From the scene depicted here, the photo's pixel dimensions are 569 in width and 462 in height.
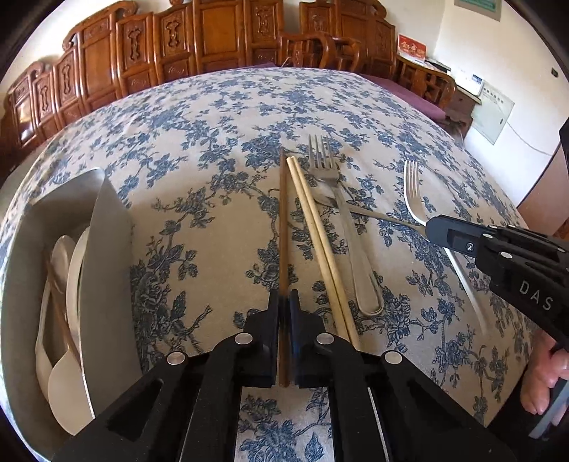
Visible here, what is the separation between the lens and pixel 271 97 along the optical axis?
0.316 metres

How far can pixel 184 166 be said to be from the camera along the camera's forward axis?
19.7 centimetres

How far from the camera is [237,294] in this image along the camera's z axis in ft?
0.427

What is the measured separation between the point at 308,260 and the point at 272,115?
226mm

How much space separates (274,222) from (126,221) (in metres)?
0.120

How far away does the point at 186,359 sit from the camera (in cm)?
6.5

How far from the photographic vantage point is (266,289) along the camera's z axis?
0.437 ft

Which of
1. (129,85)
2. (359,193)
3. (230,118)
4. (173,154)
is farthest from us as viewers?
(129,85)

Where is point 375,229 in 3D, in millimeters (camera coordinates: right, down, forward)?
(74, -10, 166)

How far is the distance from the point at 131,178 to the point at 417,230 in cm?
28.9

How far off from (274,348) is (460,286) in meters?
0.167

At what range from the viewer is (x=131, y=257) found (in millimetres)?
137

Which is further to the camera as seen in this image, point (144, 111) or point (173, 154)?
point (144, 111)

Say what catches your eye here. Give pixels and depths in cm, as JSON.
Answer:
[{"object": "dark brown chopstick", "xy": [283, 220], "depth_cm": 16.2}, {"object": "grey metal utensil tray", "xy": [103, 256], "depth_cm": 9.6}, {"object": "steel fork", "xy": [352, 233], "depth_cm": 16.0}]

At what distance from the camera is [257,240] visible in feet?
0.502

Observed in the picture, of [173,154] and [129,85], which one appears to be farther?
[129,85]

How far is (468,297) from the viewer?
133mm

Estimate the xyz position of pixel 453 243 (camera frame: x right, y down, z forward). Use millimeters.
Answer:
(107, 1, 109)
